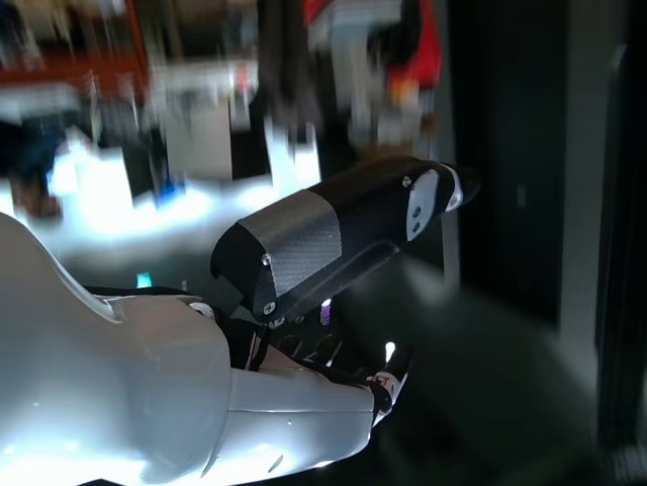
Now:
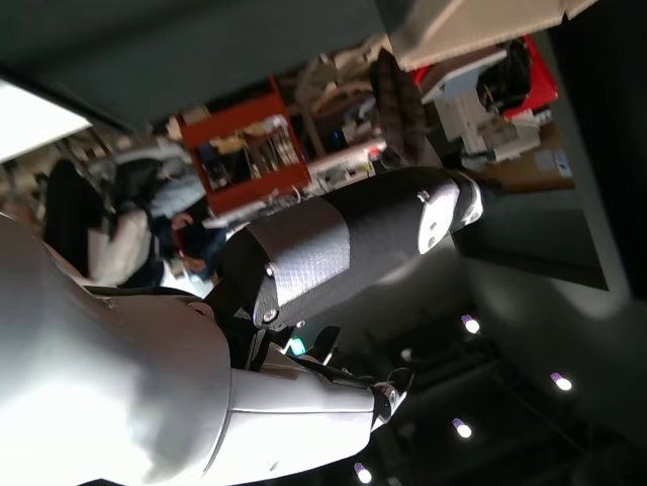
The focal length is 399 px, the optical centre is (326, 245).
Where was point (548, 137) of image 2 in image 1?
[427, 126]
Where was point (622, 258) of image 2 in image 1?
[461, 252]
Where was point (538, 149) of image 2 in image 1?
[417, 137]
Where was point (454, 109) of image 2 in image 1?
[349, 75]
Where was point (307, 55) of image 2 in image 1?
out of view
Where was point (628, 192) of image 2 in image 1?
[478, 194]
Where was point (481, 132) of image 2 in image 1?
[370, 105]
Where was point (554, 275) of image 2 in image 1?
[405, 259]
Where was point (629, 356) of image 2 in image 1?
[447, 339]
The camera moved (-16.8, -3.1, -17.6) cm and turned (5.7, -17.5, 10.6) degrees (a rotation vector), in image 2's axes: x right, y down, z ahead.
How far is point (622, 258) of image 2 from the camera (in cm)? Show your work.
In image 1: (461, 252)
Lens distortion: small
Corrected for the turn = (461, 252) rotated by (-5.7, 17.5, -10.6) degrees = (621, 254)
Disparity in y = 254 - 258 = -4 px, too small to triangulate
Depth ≈ 306.2 cm
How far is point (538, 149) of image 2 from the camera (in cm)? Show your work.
In image 1: (417, 137)
Lens distortion: small
Corrected for the turn = (417, 137) rotated by (-5.7, 17.5, -10.6) degrees = (533, 140)
Disparity in y = 140 - 149 = -9 px, too small to triangulate
Depth ≈ 409.0 cm
